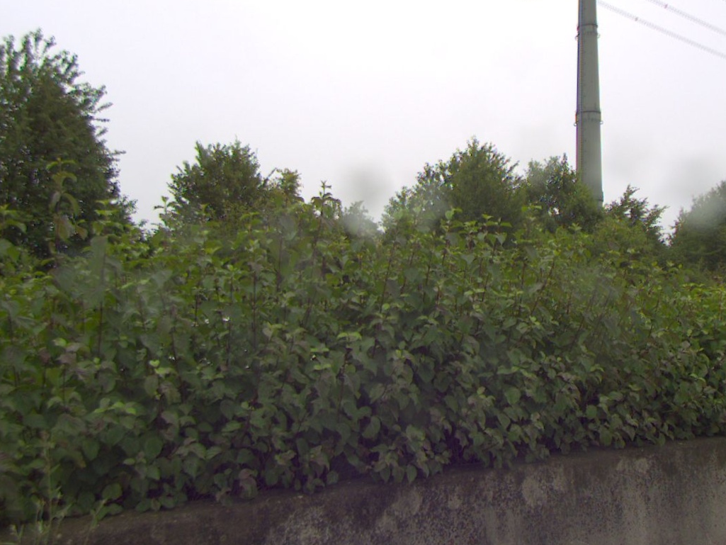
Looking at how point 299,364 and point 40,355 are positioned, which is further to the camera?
point 299,364

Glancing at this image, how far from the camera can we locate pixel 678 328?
140 inches

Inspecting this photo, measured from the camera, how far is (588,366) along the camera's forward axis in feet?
10.7

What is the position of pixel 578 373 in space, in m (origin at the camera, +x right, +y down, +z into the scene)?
(0.94, 0.43, 3.00)

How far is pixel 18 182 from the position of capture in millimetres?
24442

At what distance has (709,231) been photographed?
1813 inches

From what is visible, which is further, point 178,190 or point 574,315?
point 178,190

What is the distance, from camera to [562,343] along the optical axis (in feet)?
10.4

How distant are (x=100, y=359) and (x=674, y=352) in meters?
2.70

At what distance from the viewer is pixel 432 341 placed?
294 centimetres

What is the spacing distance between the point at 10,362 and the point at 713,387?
292 cm

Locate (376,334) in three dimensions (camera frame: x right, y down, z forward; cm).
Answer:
(6, 23, 269)

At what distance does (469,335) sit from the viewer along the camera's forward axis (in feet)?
9.86

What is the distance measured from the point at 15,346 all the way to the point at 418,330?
1.46 metres

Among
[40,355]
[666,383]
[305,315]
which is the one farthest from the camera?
[666,383]

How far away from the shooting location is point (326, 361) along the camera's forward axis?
283 cm

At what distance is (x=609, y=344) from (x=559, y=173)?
41.7m

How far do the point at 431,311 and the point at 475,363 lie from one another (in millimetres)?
292

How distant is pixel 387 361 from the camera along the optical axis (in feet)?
8.89

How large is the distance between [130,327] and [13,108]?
26666mm

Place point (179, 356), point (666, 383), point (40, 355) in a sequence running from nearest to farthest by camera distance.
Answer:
point (40, 355), point (179, 356), point (666, 383)

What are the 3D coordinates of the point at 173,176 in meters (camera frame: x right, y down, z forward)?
(-8.71, -4.27, 32.68)

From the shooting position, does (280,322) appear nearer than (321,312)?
Yes
